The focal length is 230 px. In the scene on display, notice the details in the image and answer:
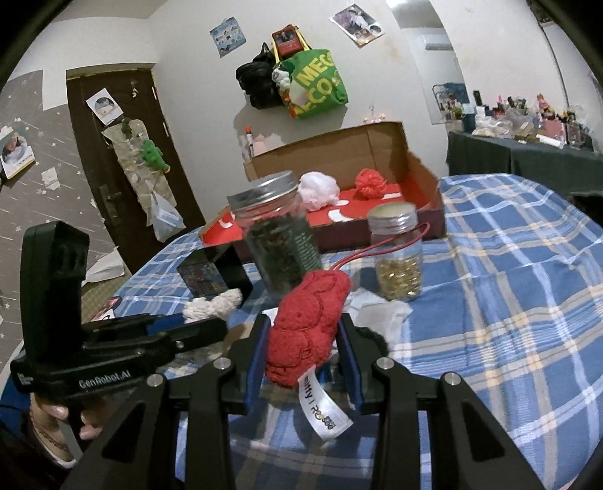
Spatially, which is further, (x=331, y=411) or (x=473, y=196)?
(x=473, y=196)

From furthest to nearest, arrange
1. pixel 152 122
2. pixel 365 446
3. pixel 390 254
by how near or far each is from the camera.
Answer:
pixel 152 122 > pixel 390 254 > pixel 365 446

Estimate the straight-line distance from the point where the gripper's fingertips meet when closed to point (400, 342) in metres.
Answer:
0.081

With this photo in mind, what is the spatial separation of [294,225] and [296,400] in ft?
0.417

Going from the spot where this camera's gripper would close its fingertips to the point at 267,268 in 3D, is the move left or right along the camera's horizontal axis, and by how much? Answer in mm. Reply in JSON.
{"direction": "left", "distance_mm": 30}

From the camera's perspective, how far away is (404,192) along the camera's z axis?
393mm

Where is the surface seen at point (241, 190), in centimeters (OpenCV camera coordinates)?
(-4.7, -5.4, 16.6)

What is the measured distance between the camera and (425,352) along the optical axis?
13.9 centimetres

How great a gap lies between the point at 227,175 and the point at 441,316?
64.11 inches

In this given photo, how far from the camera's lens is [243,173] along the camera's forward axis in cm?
146.5

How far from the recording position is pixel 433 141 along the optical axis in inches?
41.14

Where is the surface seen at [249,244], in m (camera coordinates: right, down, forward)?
(-0.042, -0.014, 0.182)

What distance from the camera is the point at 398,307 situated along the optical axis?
16.7 centimetres

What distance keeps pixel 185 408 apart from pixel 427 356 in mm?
149

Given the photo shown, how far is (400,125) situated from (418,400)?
465 mm

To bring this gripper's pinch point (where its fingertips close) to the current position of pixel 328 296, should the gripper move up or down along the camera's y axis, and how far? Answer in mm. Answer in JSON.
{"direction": "up", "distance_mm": 19}

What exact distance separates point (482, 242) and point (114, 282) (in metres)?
1.414

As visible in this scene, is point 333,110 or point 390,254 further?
point 333,110

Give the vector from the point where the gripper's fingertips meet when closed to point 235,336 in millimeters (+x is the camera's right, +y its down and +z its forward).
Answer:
(-64, 35, 77)

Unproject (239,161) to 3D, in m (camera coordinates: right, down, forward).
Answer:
(-0.428, -0.676, 1.424)

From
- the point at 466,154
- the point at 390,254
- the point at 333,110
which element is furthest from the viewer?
the point at 333,110

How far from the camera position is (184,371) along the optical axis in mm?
185

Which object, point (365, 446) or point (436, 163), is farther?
point (436, 163)

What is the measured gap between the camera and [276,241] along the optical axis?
171 mm

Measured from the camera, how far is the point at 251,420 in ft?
0.437

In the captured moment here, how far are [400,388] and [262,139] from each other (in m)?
1.485

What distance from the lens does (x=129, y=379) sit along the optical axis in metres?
0.080
